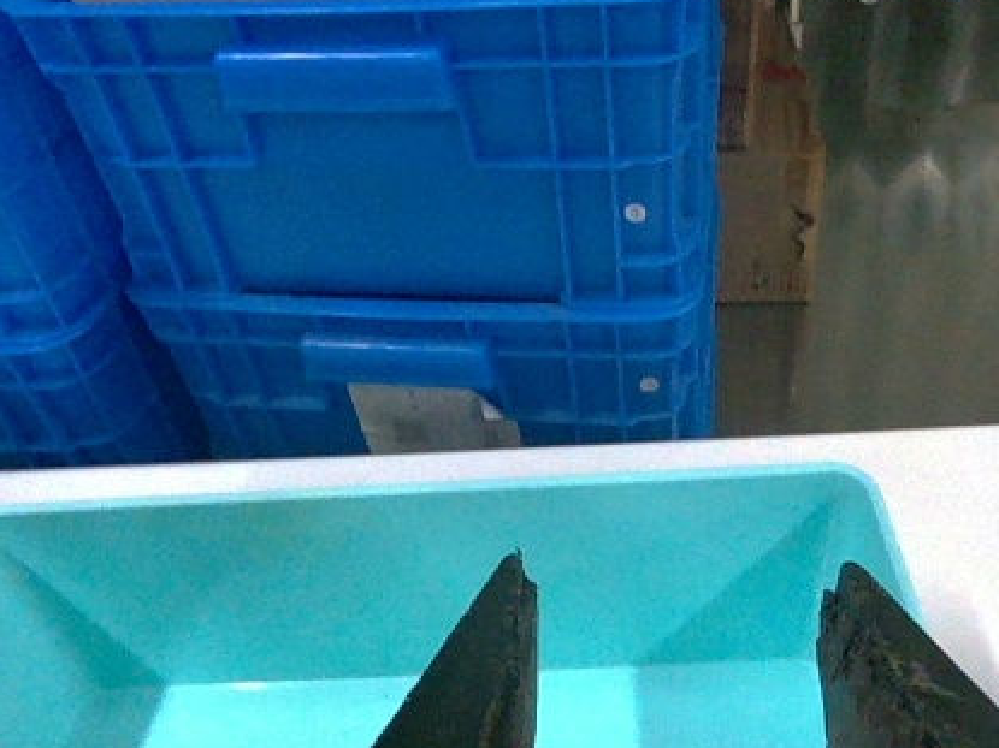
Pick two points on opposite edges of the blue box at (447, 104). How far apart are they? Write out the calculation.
Actual size ≈ 30.7 cm
Opposite edges: (105, 176), (715, 48)
Size in pixels = √((715 - 105)² + (176 - 48)²) = 623 px
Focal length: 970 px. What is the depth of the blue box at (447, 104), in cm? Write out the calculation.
Depth = focal length × actual size / size in pixels = 970 × 30.7 / 623 = 47.8 cm
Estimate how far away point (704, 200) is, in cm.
51.1
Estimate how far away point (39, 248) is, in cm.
47.9
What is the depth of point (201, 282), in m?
0.52
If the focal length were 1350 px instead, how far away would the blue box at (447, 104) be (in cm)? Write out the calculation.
Depth = focal length × actual size / size in pixels = 1350 × 30.7 / 623 = 66.5 cm
